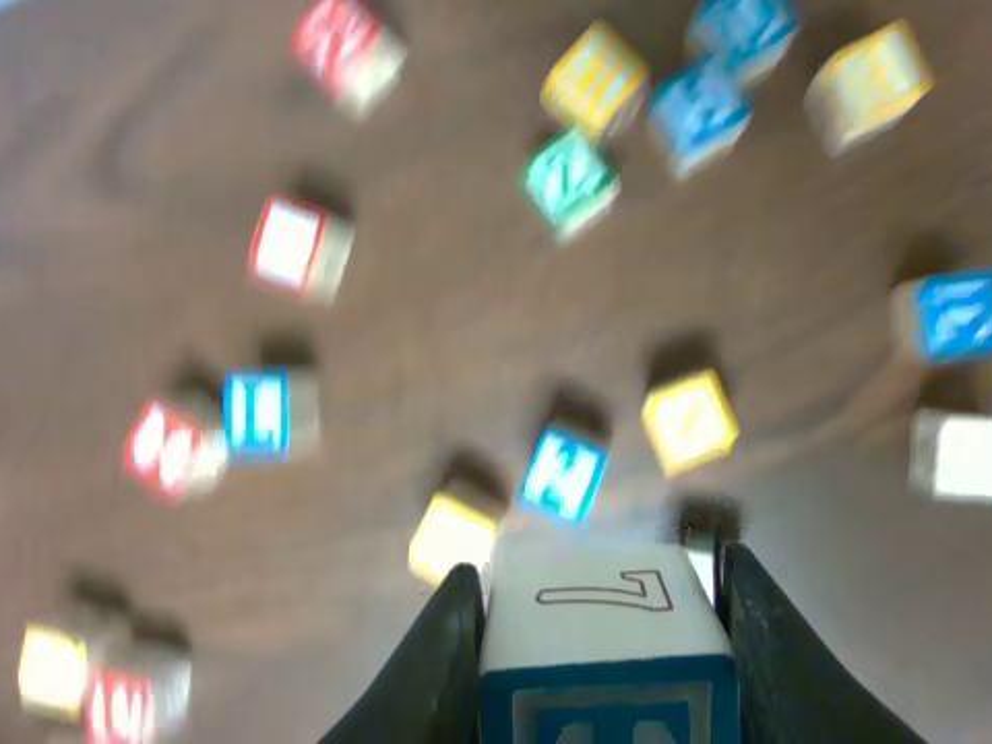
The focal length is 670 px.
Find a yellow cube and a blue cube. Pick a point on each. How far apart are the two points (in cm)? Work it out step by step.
Yellow cube: at (687, 410), depth ≈ 27.6 cm
Blue cube: at (563, 478), depth ≈ 28.2 cm
Difference in the image plane ≈ 5.9 cm
Depth difference = 28.2 - 27.6 = 0.6 cm
Straight-line distance = √(difference in the image plane² + depth difference²) = √(5.9² + 0.6²) = 5.9 cm
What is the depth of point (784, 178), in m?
0.296
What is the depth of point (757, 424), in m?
0.303
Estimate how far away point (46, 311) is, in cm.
33.1
